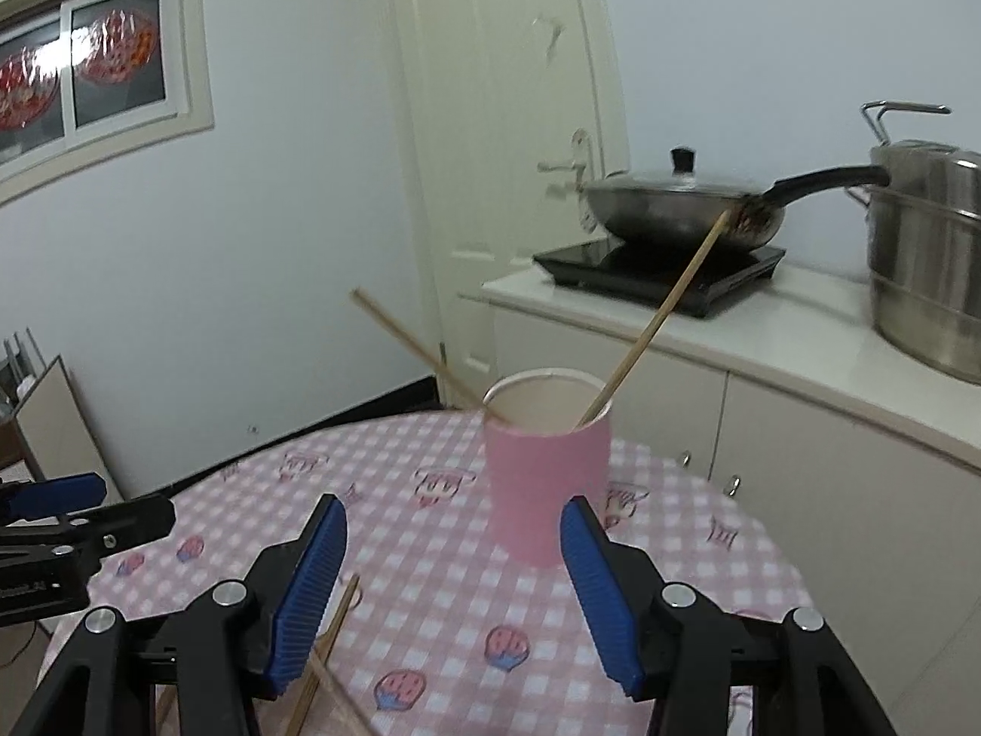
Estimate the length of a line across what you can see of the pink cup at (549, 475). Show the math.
Physical span ≈ 13.0 cm
Edge pixels: (544, 369), (554, 565)
Apparent span = √((554 - 544)² + (565 - 369)²) = 196 px
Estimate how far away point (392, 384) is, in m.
1.87
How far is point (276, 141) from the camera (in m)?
1.32
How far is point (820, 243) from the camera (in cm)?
59.8
